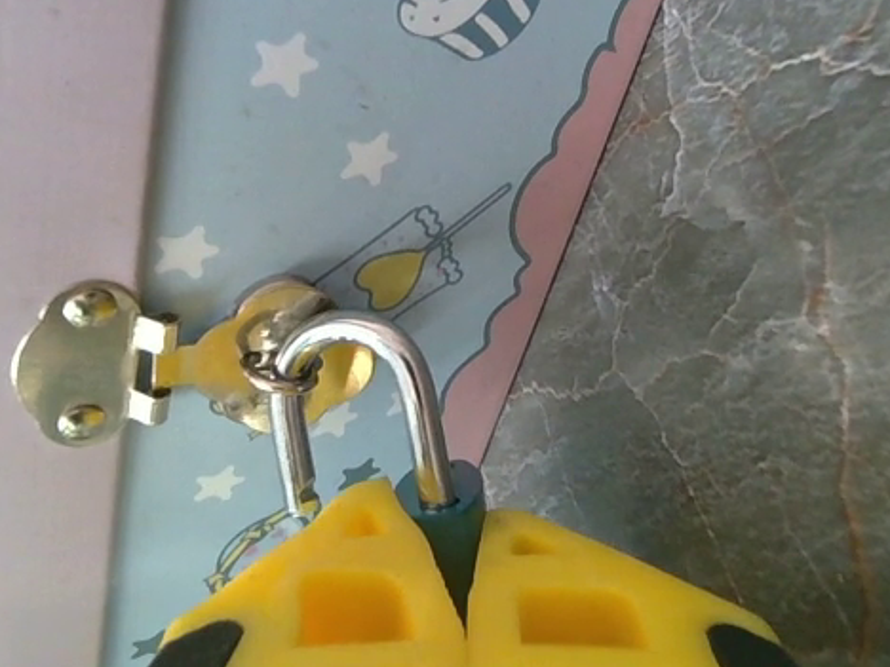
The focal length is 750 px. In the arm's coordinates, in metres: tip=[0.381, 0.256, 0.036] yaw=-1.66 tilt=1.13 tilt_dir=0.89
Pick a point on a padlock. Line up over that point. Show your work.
Padlock: pixel (411, 401)
Where the gripper would land: (605, 518)
Offset right in the image ≈ -0.002 m
Offset up in the image ≈ 0.018 m
Image right, in the arm's axes = (cos(yaw), sin(yaw)) = (cos(-1.66), sin(-1.66)) = (-0.089, -0.996)
Image up, in the arm's axes = (-sin(yaw), cos(yaw)) = (0.996, -0.089)
Move = offset right × image right + offset up × image up = -0.002 × (-0.089, -0.996) + 0.018 × (0.996, -0.089) = (0.018, 0.000) m
New position = tip + move = (0.381, 0.256) + (0.018, 0.000) = (0.399, 0.256) m
Distance to move = √(0.018² + 0.000²) = 0.018 m
Lined up before the move (within 0.02 m)? 0.018 < 0.02, so yes
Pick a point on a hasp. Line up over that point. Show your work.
Hasp: pixel (92, 363)
Where the gripper would land: (605, 518)
Offset right in the image ≈ -0.019 m
Offset up in the image ≈ 0.022 m
Image right, in the arm's axes = (cos(yaw), sin(yaw)) = (cos(-1.66), sin(-1.66)) = (-0.089, -0.996)
Image up, in the arm's axes = (-sin(yaw), cos(yaw)) = (0.996, -0.089)
Move = offset right × image right + offset up × image up = -0.019 × (-0.089, -0.996) + 0.022 × (0.996, -0.089) = (0.024, 0.017) m
New position = tip + move = (0.381, 0.256) + (0.024, 0.017) = (0.405, 0.273) m
Distance to move = √(0.024² + 0.017²) = 0.029 m
Lined up before the move (within 0.02 m)? 0.029 ≥ 0.02, so no
